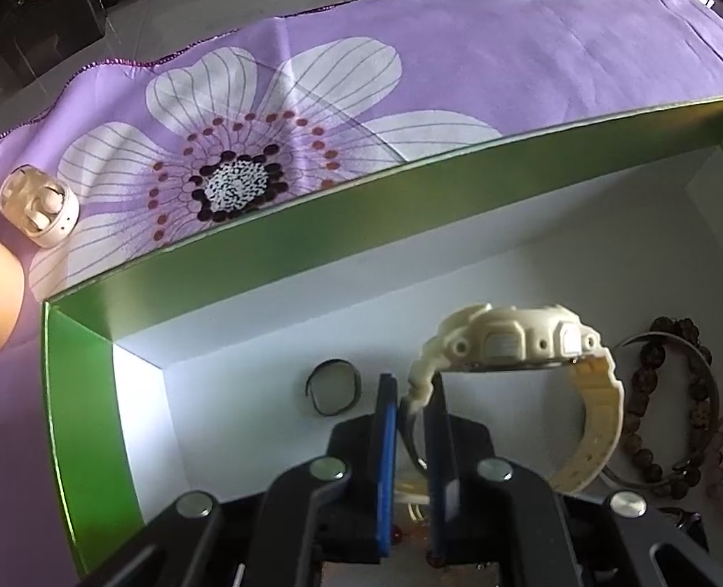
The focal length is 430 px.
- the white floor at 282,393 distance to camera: 6.1 in
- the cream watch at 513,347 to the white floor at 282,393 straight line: 3.5 in
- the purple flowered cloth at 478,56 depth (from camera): 8.9 in
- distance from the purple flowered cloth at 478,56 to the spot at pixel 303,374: 8.2 in
